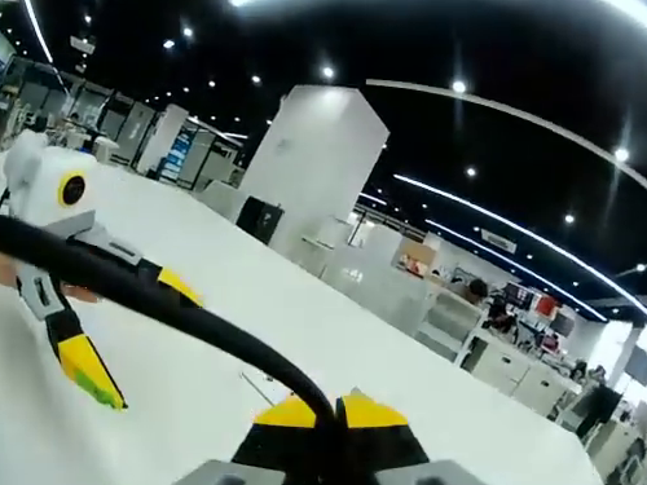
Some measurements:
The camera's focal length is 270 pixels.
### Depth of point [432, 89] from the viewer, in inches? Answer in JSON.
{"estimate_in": 86.4}

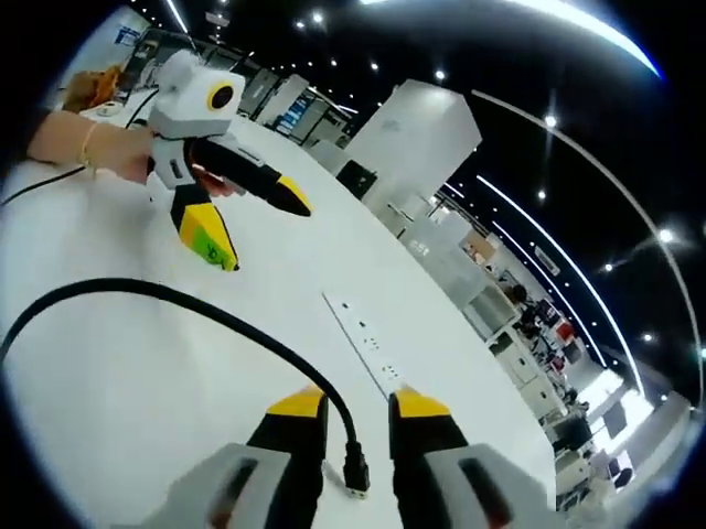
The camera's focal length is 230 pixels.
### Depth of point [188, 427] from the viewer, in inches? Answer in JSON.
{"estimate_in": 3.5}

